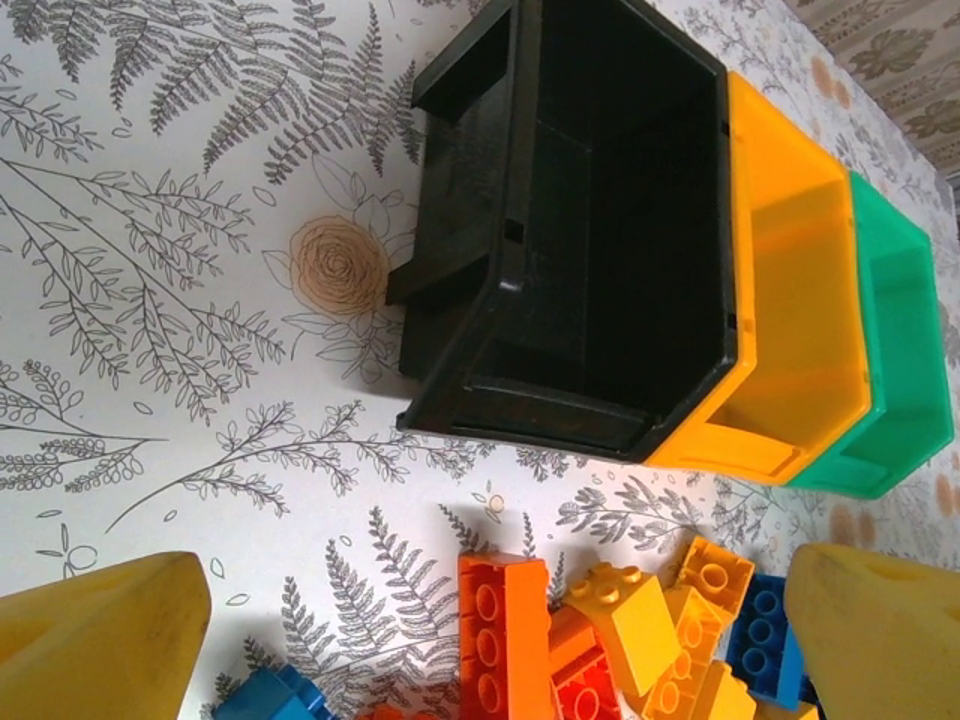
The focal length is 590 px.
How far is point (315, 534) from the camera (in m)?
0.20
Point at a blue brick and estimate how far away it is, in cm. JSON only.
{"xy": [765, 659], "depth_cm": 31.0}
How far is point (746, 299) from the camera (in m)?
0.24
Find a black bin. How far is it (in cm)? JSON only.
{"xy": [564, 288], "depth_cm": 28.9}
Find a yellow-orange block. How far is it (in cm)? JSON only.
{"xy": [621, 599], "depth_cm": 24.3}
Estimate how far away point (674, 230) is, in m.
0.26
